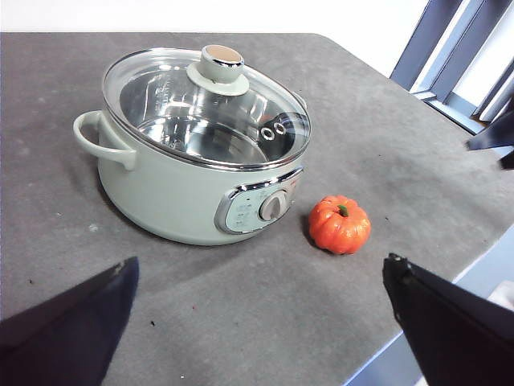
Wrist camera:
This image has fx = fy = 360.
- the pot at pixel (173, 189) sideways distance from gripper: Left by 89 millimetres
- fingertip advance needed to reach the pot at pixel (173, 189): 224 millimetres
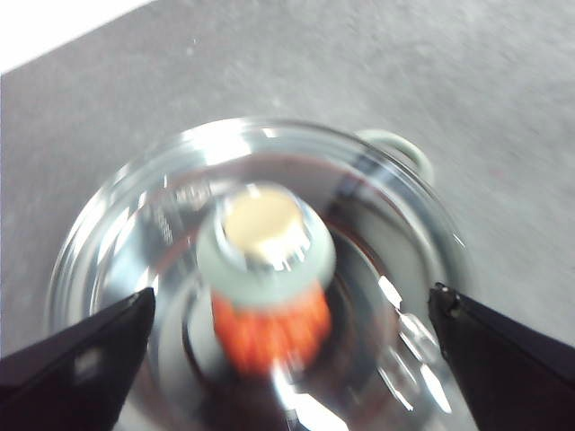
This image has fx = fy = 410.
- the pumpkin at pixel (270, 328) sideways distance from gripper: Left by 15 millimetres
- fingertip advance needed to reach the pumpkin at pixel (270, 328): 104 millimetres
